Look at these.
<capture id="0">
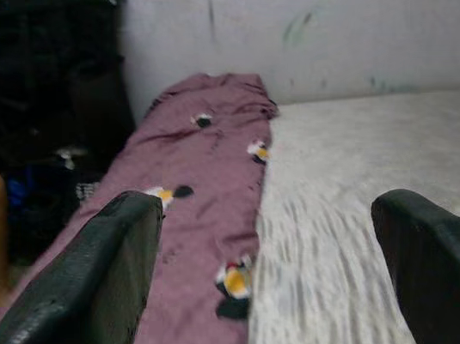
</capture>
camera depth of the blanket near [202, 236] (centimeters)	65.7
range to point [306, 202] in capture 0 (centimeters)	73.9
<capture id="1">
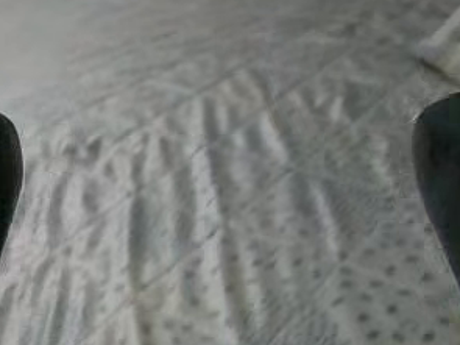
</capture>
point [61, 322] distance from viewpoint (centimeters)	43.7
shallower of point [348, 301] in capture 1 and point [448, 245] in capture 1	point [448, 245] in capture 1
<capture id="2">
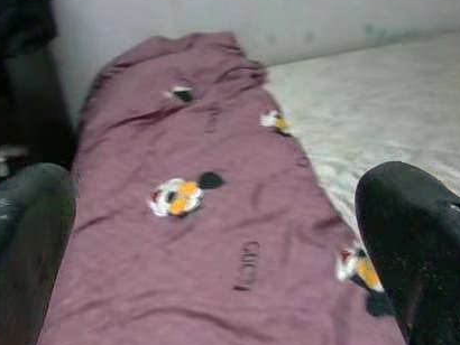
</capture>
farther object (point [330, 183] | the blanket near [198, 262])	point [330, 183]
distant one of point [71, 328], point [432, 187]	point [71, 328]
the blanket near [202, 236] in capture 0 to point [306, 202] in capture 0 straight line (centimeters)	23.7
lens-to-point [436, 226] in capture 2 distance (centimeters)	7.5
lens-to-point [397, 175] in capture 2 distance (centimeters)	9.4
